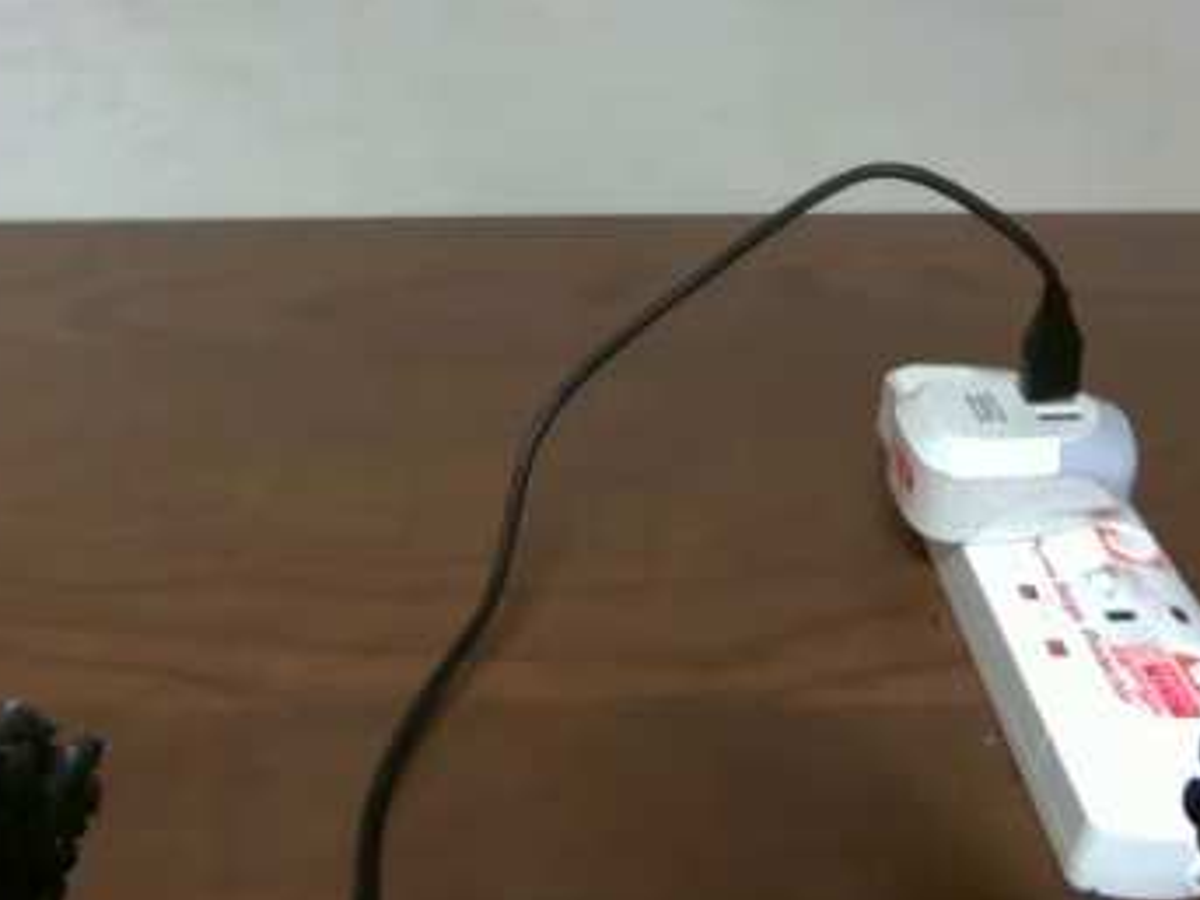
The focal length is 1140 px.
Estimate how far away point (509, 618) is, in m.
0.353
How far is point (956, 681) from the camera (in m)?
0.330
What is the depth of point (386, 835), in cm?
28.6
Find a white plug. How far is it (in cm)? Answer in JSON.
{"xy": [1100, 653], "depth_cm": 30.2}
